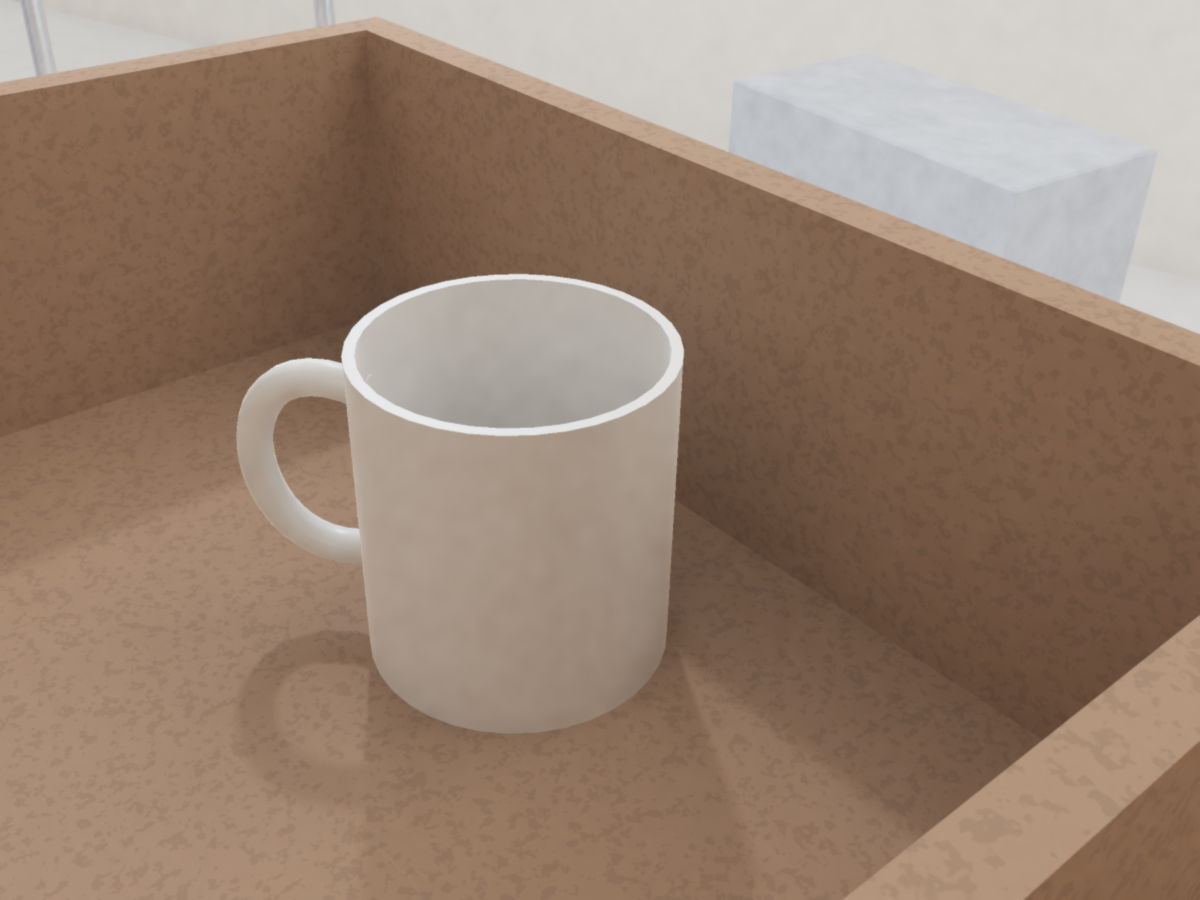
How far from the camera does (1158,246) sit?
2.538m

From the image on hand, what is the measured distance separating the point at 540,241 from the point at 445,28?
9.897 feet

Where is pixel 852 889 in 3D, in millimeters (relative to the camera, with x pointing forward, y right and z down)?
(299, 58, 102)

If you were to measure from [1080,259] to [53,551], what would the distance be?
1677 millimetres

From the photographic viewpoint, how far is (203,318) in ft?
1.605

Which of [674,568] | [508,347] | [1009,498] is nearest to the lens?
[1009,498]

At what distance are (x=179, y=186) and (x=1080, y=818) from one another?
1.275 ft

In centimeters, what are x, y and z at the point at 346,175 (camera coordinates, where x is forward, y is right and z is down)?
(50.3, -9.9, -10.7)

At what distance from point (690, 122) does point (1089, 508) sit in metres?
2.801

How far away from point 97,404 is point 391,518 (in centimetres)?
21.1

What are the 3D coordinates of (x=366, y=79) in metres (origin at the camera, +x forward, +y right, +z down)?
(0.491, -0.089, -0.141)

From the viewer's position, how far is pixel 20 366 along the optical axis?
0.450 meters

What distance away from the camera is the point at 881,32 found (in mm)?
2652

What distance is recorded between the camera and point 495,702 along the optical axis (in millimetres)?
334

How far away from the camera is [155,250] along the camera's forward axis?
465 mm

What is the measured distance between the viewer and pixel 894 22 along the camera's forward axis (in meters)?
2.628

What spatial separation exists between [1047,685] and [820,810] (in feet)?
0.225

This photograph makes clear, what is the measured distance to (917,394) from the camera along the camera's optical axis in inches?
13.15

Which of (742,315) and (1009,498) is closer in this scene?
(1009,498)

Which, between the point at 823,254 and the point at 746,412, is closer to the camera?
the point at 823,254

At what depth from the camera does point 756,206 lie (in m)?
0.356

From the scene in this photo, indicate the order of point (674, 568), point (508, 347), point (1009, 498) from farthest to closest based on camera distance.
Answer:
point (674, 568) → point (508, 347) → point (1009, 498)

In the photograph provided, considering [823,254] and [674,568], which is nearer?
[823,254]
